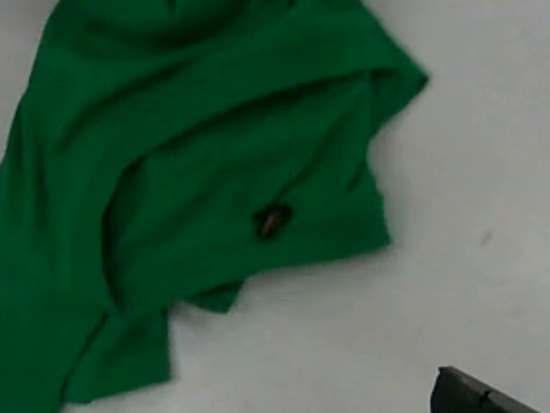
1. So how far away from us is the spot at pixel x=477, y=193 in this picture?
35.5 centimeters.
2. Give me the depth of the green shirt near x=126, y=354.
37.3 centimeters.
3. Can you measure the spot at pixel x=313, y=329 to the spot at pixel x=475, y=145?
11.3 centimeters.
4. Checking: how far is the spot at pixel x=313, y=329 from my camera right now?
36.3 centimeters.
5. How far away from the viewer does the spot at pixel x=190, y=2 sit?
33.2 centimeters.
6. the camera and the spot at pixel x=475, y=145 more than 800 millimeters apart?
No.
